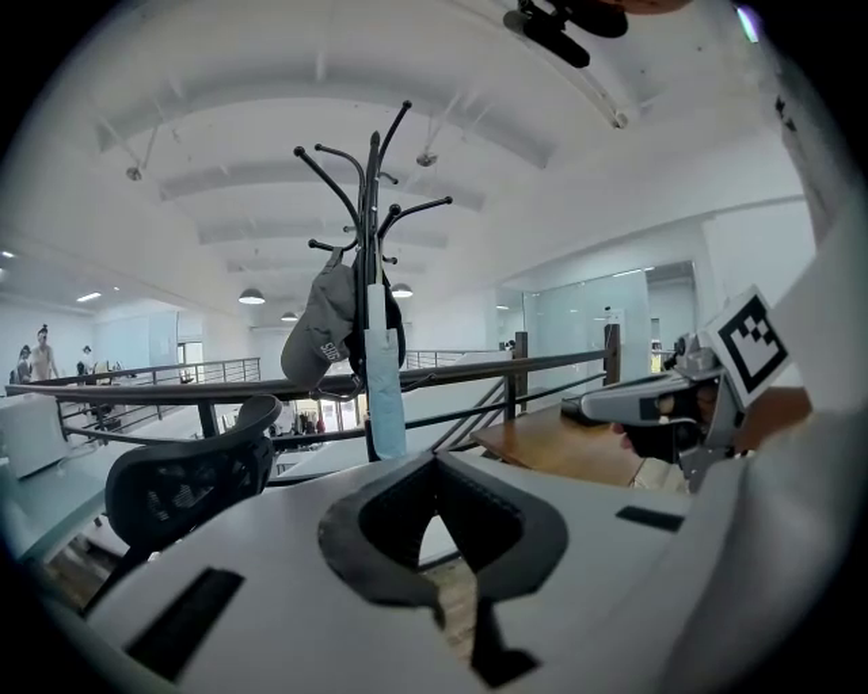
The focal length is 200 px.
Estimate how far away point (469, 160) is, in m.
2.358
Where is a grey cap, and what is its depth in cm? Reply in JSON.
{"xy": [315, 346], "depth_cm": 37.7}
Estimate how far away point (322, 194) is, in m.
2.721
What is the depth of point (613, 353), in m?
1.954
